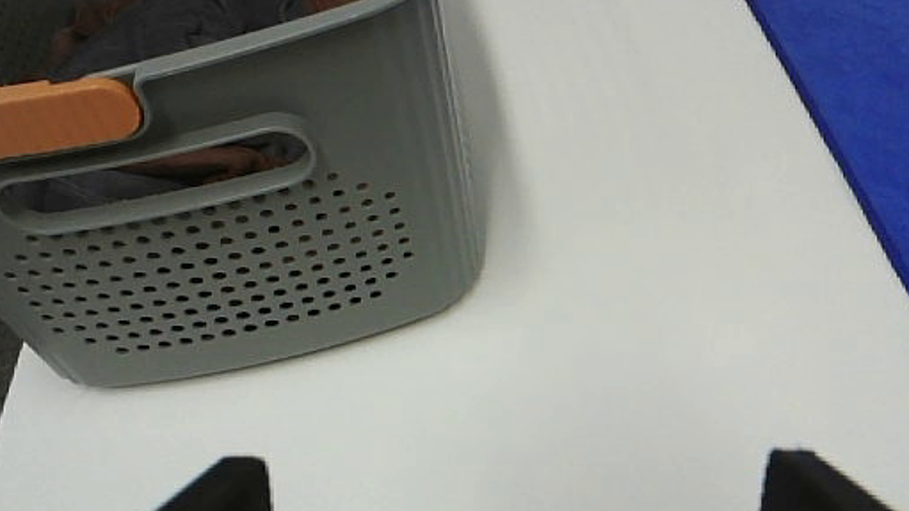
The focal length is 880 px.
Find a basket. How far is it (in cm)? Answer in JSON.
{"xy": [232, 235], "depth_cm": 37.6}
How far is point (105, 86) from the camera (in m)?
0.297
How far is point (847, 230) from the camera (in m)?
0.475
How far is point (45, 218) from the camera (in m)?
0.350
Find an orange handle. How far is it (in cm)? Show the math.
Location: (36, 120)
Endpoints: (37, 83), (47, 153)
Size in pixels = √((47 − 37)² + (153 − 83)²) = 71 px
Physical size ≈ 2.5 cm
Depth = focal length × physical size / size in pixels = 880 × 2.5 / 71 = 31.0 cm
